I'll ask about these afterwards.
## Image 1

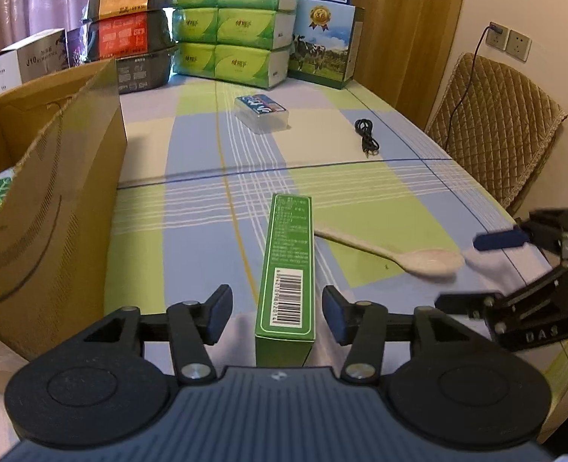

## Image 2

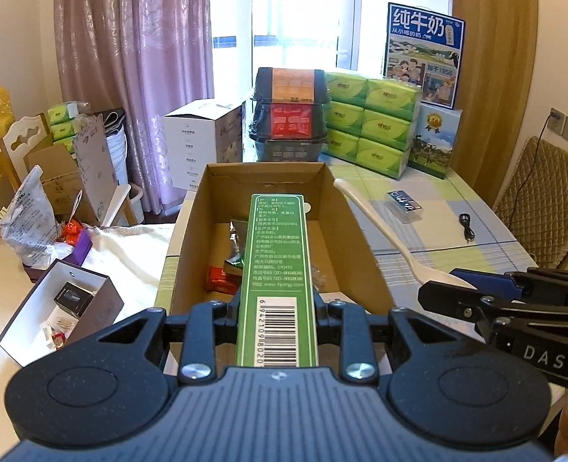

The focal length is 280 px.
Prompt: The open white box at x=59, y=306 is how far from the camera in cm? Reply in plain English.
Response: Around 60.7 centimetres.

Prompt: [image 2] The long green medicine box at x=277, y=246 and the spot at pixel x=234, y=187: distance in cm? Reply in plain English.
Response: It's about 38.1 centimetres.

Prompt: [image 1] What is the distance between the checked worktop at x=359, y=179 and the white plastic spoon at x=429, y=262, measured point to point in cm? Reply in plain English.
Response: About 14.1 centimetres apart.

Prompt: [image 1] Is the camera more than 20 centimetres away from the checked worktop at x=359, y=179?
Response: Yes.

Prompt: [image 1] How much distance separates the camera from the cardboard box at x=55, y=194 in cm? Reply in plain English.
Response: Maybe 12.1 centimetres.

